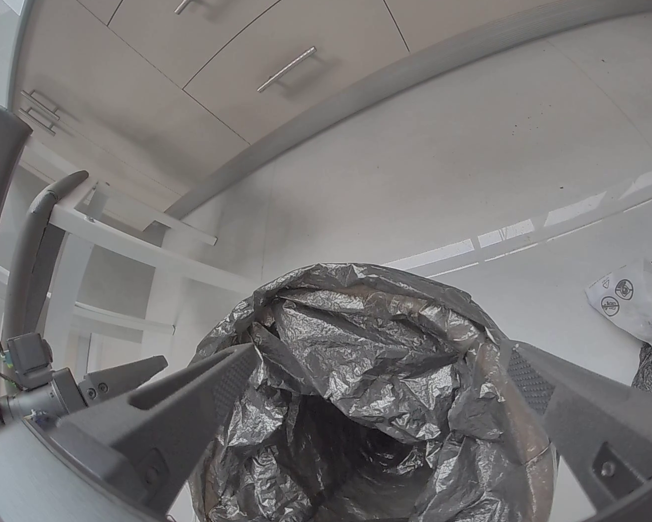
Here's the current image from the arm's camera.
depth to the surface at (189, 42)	37.1 centimeters
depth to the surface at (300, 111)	54.2 centimeters
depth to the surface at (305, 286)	15.3 centimeters
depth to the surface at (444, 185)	39.5 centimeters
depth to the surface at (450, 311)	11.0 centimeters
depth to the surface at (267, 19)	34.1 centimeters
